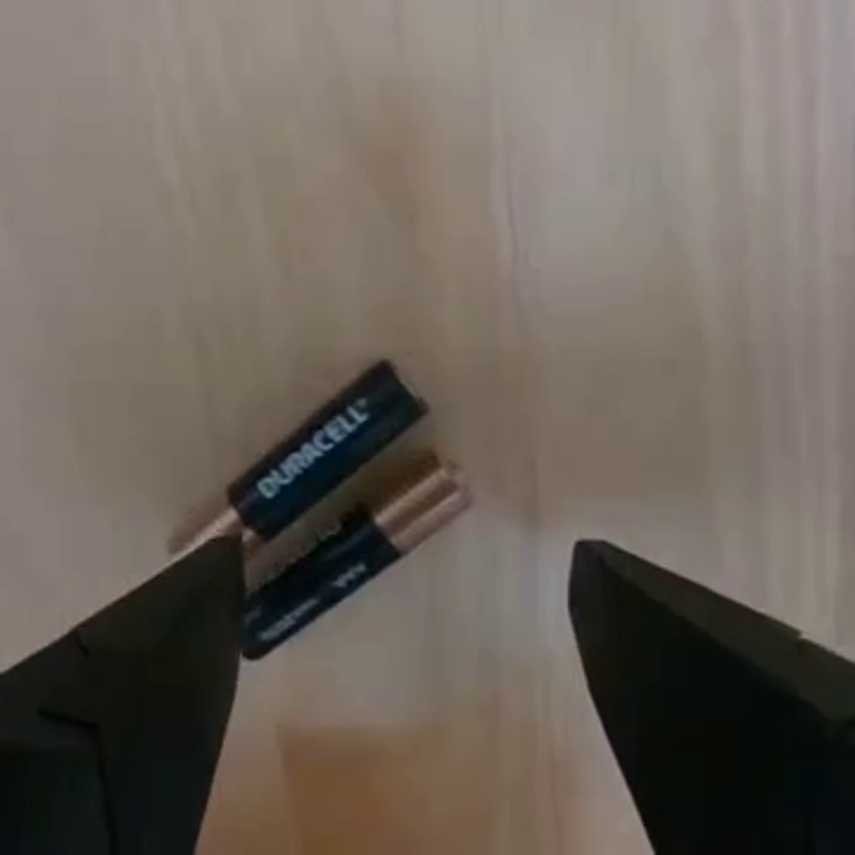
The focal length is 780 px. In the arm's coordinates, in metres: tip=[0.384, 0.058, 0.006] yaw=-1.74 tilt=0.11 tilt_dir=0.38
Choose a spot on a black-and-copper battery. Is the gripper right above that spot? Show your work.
Black-and-copper battery: at (381, 533)
Spot straight below the gripper: (416, 559)
Offset right in the picture ≈ -0.005 m
Offset up in the picture ≈ 0.004 m
Picture right, in the arm's axes = (cos(yaw), sin(yaw)) = (cos(-1.74), sin(-1.74)) = (-0.168, -0.986)
Picture up, in the arm's axes = (-sin(yaw), cos(yaw)) = (0.986, -0.168)
Move = offset right × picture right + offset up × picture up = -0.005 × (-0.168, -0.986) + 0.004 × (0.986, -0.168) = (0.005, 0.004) m
New position = tip + move = (0.384, 0.058) + (0.005, 0.004) = (0.389, 0.062) m
Distance to move = √(0.005² + 0.004²) = 0.006 m
Lined up (within 0.02 m)? 0.006 < 0.02, so yes
